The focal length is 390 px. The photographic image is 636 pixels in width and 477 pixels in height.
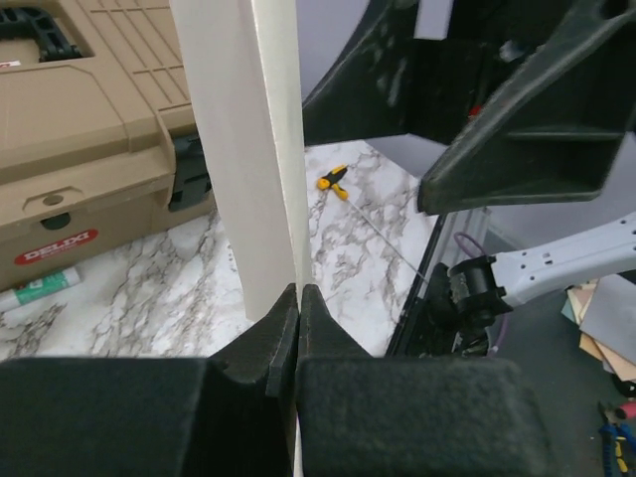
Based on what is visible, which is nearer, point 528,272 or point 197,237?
point 528,272

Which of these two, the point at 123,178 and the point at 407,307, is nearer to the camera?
the point at 123,178

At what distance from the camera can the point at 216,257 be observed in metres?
0.542

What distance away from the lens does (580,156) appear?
0.482 ft

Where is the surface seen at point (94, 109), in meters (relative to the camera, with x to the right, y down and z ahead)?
(-0.191, -0.113, 0.326)

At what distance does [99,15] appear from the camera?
0.374 metres

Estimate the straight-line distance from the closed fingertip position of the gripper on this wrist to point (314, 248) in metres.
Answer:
0.466

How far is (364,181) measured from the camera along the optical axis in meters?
0.731

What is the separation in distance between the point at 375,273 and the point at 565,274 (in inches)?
10.63

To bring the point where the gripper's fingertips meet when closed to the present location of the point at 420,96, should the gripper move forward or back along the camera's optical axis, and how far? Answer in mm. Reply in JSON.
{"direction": "forward", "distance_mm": 58}

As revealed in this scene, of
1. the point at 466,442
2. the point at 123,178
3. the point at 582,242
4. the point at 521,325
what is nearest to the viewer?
the point at 466,442

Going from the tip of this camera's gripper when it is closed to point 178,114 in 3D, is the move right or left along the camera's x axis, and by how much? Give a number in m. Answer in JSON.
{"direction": "left", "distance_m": 0.126}

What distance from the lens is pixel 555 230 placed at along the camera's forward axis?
30.51 inches

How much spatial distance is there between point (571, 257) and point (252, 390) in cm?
51.3

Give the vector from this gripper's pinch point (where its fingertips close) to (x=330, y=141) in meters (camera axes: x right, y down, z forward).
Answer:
(0.011, -0.069, 0.044)

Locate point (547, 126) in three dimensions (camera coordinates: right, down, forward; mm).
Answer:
(79, -41, 134)

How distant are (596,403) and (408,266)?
416 mm

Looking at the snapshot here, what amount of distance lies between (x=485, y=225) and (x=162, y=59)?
67.0 centimetres

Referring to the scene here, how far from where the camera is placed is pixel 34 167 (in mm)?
299

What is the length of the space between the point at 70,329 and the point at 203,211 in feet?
0.705

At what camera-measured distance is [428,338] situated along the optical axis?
0.609 m

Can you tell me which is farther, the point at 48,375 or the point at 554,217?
the point at 554,217

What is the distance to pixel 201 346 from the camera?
47.8cm

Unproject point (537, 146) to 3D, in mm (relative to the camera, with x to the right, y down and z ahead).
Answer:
(78, -35, 139)

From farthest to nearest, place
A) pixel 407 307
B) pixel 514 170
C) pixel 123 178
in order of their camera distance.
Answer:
pixel 407 307
pixel 123 178
pixel 514 170

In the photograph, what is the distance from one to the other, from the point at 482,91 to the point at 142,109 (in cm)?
28.7

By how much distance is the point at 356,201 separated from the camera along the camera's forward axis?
27.50 inches
